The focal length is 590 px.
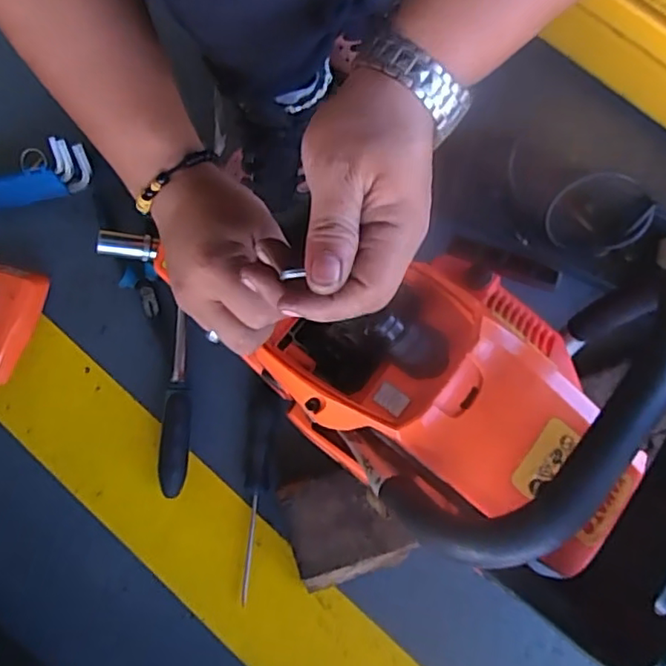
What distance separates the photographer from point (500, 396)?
0.383 metres

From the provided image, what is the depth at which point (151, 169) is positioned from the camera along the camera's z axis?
1.199 feet

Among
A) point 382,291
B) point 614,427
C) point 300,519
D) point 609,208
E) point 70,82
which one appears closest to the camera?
point 382,291

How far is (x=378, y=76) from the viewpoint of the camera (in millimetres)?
282

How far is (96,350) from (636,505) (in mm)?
465

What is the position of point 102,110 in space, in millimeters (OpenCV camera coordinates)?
(-148, -143, 354)

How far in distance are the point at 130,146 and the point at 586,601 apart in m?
0.371

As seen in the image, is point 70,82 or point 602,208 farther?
point 602,208

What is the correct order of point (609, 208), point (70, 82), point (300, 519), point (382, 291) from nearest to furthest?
point (382, 291), point (70, 82), point (300, 519), point (609, 208)

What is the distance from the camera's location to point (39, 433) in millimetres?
563

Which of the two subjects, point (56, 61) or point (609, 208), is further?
point (609, 208)

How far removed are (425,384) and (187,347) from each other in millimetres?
275

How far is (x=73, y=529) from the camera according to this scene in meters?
0.570

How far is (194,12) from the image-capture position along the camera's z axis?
0.932 ft

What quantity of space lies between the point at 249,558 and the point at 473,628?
21.3 cm

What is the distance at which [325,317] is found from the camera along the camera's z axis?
28.1 centimetres

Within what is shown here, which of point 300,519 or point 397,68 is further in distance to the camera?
point 300,519

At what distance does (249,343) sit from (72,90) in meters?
0.198

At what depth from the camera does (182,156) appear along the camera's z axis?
1.208 ft

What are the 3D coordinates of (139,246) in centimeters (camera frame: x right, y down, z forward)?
(-18.6, -8.4, 54.3)

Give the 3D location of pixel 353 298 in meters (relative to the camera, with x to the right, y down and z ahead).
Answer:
(0.008, -0.017, 0.277)

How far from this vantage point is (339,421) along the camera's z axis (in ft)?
1.280

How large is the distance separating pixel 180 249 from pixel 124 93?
0.108 m
